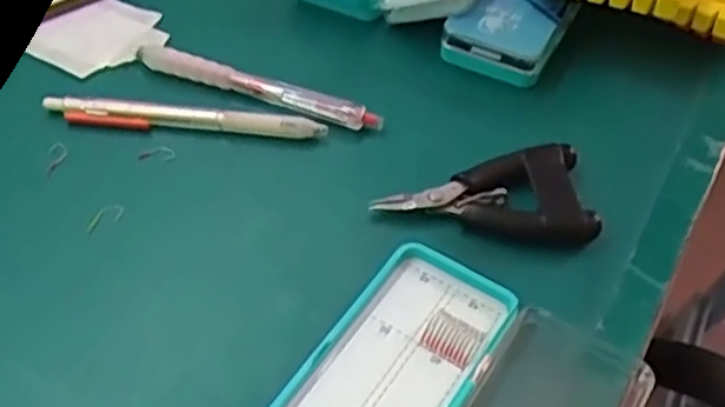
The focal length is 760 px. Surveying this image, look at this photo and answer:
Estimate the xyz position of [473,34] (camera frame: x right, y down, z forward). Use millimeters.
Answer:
(58, -88, 400)

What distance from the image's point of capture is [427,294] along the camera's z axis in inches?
12.42

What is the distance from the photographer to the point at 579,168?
36.1 cm

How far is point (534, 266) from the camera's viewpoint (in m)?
0.329

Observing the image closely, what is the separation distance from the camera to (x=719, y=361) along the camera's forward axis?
0.461 m

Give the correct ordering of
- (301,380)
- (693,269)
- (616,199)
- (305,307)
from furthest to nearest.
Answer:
(693,269) > (616,199) > (305,307) > (301,380)

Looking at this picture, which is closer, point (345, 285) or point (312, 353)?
point (312, 353)

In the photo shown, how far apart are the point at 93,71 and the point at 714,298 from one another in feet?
2.896

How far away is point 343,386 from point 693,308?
863 millimetres

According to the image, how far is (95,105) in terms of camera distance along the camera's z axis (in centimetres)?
38.4

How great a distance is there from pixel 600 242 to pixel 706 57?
0.156 meters

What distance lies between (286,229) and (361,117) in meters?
0.071

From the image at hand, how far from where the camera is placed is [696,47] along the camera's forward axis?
16.55 inches

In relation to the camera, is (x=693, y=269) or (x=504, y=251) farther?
(x=693, y=269)

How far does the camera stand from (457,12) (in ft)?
1.323

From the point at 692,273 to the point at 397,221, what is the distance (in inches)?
42.71

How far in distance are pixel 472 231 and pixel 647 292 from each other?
78mm

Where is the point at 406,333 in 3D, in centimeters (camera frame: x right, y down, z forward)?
(1.8, 5.2, 30.4)

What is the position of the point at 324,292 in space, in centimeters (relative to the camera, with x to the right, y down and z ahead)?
(-1.6, 3.8, 32.6)

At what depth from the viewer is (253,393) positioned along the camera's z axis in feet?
0.955

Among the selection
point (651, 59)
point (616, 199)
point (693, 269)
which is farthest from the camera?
point (693, 269)

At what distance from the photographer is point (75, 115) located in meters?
0.381

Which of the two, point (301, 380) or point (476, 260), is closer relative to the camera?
point (301, 380)
